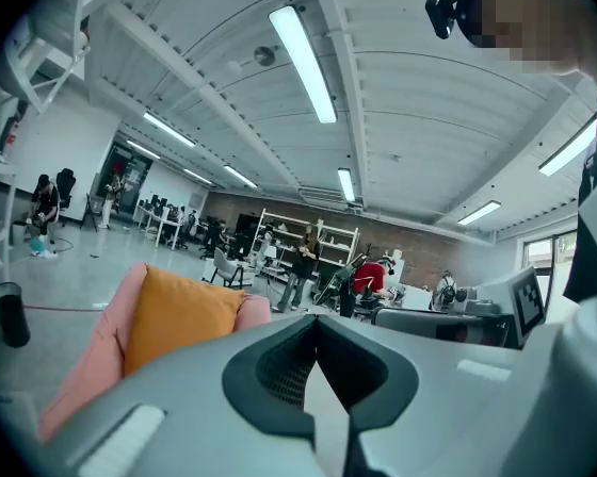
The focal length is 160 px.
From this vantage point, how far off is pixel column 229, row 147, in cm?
339.3 cm
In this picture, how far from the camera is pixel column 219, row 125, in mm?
2630 mm
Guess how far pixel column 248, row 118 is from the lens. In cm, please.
236.3 cm
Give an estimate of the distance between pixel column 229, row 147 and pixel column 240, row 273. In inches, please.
116.1 in
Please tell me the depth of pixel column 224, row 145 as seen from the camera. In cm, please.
334.6 cm
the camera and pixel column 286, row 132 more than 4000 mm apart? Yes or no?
No
